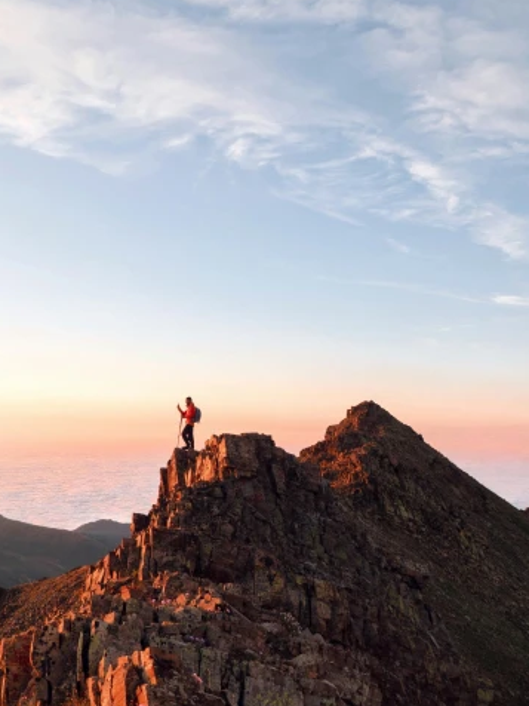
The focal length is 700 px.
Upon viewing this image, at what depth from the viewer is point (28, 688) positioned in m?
17.3

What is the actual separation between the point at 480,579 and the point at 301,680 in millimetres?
34600

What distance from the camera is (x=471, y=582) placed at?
154 ft

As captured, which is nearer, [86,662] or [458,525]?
[86,662]

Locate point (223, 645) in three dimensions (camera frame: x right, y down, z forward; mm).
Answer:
(-1112, 7966, 18204)

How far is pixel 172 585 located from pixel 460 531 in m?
32.5

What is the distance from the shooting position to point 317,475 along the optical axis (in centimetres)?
4262

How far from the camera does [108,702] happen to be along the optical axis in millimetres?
13406

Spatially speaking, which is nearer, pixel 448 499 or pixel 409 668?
pixel 409 668

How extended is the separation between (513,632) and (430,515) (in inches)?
451

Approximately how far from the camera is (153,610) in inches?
787

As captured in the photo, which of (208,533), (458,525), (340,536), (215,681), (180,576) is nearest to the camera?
(215,681)

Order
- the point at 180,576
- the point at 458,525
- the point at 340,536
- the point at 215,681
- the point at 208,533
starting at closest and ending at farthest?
the point at 215,681
the point at 180,576
the point at 208,533
the point at 340,536
the point at 458,525

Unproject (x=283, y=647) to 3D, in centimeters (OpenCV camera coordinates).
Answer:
(60, 904, 2062)

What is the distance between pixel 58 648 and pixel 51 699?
1.49 meters

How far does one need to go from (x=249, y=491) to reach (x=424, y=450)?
3092cm

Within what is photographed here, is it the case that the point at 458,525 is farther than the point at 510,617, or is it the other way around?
the point at 458,525

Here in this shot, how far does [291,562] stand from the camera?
33.2 meters

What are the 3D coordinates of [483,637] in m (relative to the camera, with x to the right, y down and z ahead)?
(12.71, 16.58, 39.76)

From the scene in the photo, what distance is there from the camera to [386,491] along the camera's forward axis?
170 ft

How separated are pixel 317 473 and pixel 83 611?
2354 centimetres

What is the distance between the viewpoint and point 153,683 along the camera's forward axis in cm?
1294

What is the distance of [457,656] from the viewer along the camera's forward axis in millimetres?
34212
